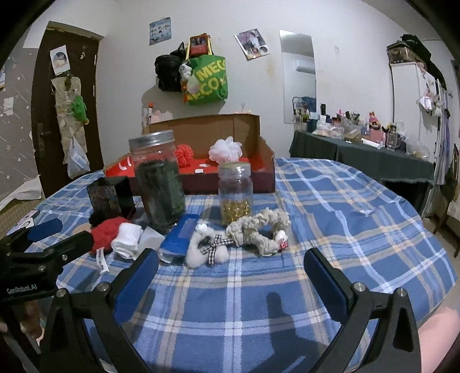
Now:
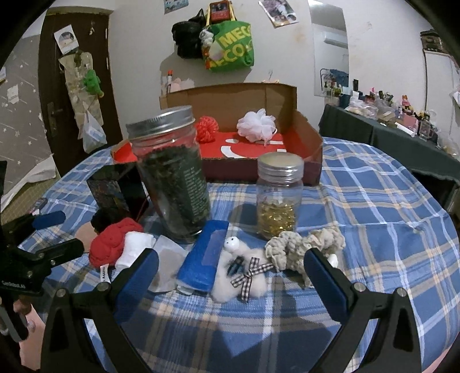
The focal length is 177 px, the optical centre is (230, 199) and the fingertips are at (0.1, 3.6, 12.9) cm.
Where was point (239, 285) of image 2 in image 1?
[206, 252]
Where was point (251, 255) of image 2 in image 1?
[215, 234]
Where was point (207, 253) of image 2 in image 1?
[182, 231]
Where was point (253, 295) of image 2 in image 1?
[218, 261]
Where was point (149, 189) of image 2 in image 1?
[141, 188]
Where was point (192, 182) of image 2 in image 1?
[172, 181]
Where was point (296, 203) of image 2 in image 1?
[249, 197]
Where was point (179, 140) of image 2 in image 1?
[164, 151]
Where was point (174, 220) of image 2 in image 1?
[158, 215]
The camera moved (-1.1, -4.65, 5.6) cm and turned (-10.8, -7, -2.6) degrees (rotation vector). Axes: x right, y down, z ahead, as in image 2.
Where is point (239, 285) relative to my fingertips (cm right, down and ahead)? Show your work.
Match in image 1: (206, 252)
Lens distortion: small
Corrected for the turn = (206, 252) rotated by (10.8, 7, 2.6) degrees = (227, 216)
Parallax in y = 216 - 285 = -69 px
Pixels from centre = 216 - 199 = 17 px
Depth = (focal length · move down - pixels from centre · move ahead) / parallax = (177 · (-4.65) - 17 · 5.6) / (-69) = (-823.05 - 95.2) / (-69) = -918.25 / (-69) = 13.3 cm
Right of the camera ≈ 0.7 cm
Down from the camera ≈ 7.1 cm
From the fingertips = (right, down, depth) - fingertips = (0.7, 7.1, 13.3) - (0.1, 3.6, 12.9) = (0.6, 3.5, 0.4) cm
Between the fingers? no
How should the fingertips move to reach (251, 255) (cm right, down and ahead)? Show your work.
Match in image 1: (215, 234)
Lens distortion: small
Corrected for the turn = (215, 234) rotated by (10.8, 7, 2.6) degrees = (236, 200)
Parallax in y = 200 - 255 = -55 px
Pixels from centre = 200 - 199 = 1 px
Depth = (focal length · move down - pixels from centre · move ahead) / parallax = (177 · (-4.65) - 1 · 5.6) / (-55) = (-823.05 - 5.6) / (-55) = -828.65 / (-55) = 15.1 cm
Right of the camera ≈ 1.9 cm
Down from the camera ≈ 5.0 cm
From the fingertips = (right, down, depth) - fingertips = (1.9, 5.0, 15.1) - (0.1, 3.6, 12.9) = (1.8, 1.4, 2.2) cm
Between the fingers? no
